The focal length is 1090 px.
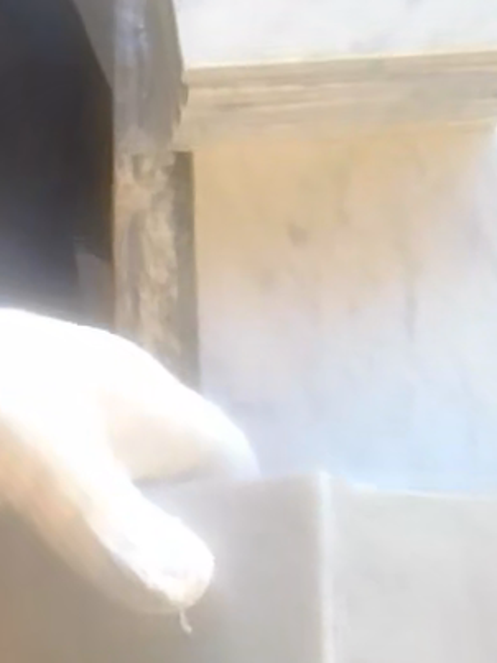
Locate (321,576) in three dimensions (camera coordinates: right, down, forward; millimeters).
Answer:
(18, 62, 286)

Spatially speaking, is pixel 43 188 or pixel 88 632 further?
pixel 43 188

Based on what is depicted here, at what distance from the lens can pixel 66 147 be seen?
0.50 m

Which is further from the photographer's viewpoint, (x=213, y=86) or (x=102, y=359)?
(x=213, y=86)

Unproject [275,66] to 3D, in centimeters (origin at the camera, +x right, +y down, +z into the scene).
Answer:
(1.1, -10.4, 42.7)

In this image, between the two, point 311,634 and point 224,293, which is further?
point 224,293

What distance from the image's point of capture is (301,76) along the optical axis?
1.431ft

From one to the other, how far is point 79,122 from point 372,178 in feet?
0.45

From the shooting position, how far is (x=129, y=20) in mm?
513

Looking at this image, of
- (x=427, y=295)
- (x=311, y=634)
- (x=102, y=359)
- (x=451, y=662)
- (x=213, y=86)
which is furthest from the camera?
(x=427, y=295)

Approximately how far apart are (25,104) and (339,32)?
0.15 m

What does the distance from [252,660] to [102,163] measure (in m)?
0.28

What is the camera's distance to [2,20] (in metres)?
0.48

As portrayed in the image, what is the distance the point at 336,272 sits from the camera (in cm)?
47.6

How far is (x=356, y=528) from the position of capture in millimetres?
373

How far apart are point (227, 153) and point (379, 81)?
0.07 m

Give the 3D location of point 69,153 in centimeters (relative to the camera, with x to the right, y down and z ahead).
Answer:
(-8.3, -8.3, 49.9)

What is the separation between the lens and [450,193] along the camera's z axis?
48.6 centimetres

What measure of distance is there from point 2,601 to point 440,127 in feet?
0.96

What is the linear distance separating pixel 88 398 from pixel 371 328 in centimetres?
19.4

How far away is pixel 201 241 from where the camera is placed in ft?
1.55

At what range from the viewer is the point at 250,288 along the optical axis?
471 millimetres

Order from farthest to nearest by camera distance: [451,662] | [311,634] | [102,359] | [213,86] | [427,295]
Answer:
1. [427,295]
2. [213,86]
3. [451,662]
4. [102,359]
5. [311,634]
